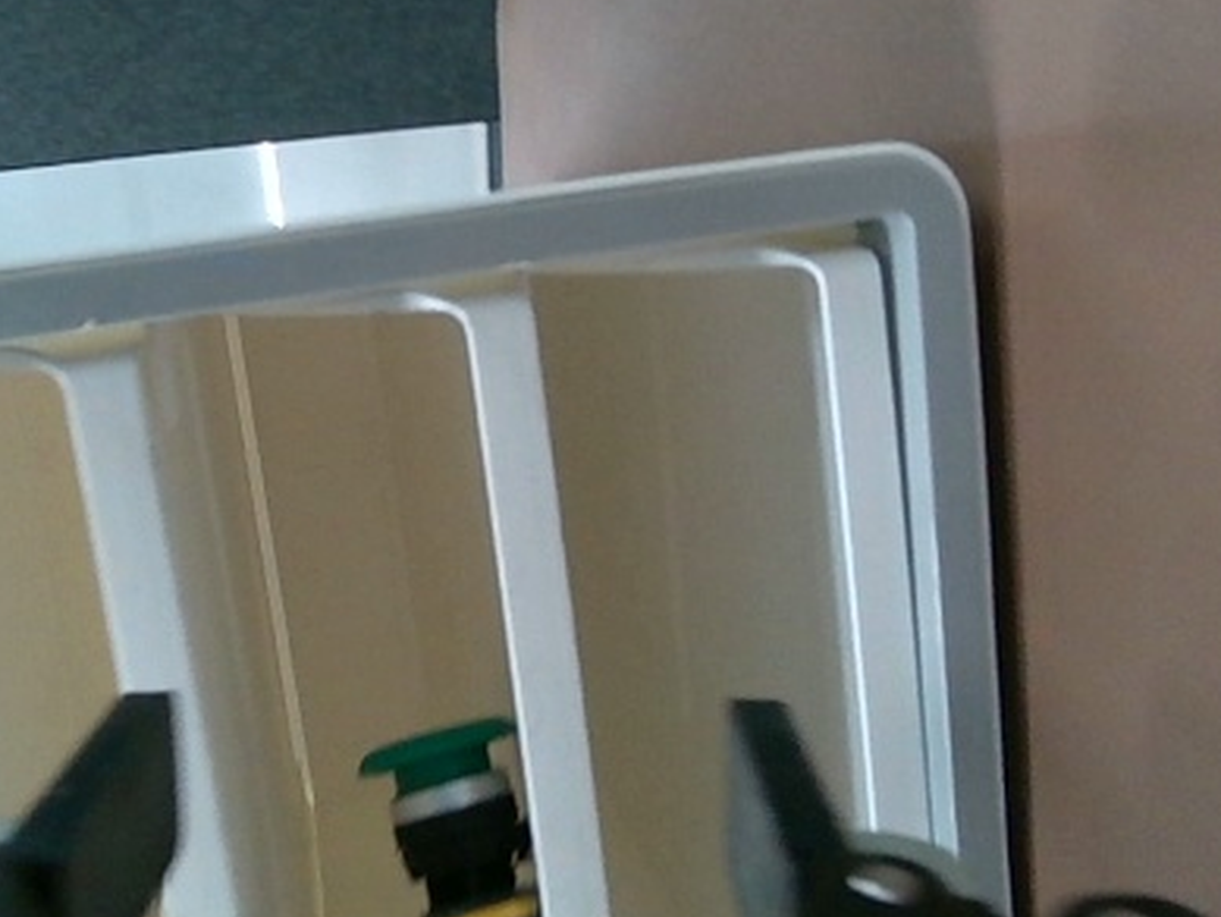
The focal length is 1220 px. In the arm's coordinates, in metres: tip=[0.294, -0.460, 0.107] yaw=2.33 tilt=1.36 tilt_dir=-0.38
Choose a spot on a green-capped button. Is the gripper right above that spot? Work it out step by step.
Green-capped button: at (441, 755)
Going straight down, the gripper lands at: (1183, 634)
Error right in the picture ≈ -0.073 m
Error up in the picture ≈ -0.075 m
Picture right, in the arm's axes = (cos(yaw), sin(yaw)) = (cos(2.33), sin(2.33)) = (-0.688, 0.725)
Picture up, in the arm's axes = (-sin(yaw), cos(yaw)) = (-0.725, -0.688)
Move = error right × picture right + error up × picture up = -0.073 × (-0.688, 0.725) + (-0.075) × (-0.725, -0.688) = (0.105, -0.001) m
Target = tip + move = (0.294, -0.460) + (0.105, -0.001) = (0.399, -0.461) m
Length of the move = √(0.105² + (-0.001)²) = 0.105 m
Lined up (within 0.02 m)? 0.105 ≥ 0.02, so no
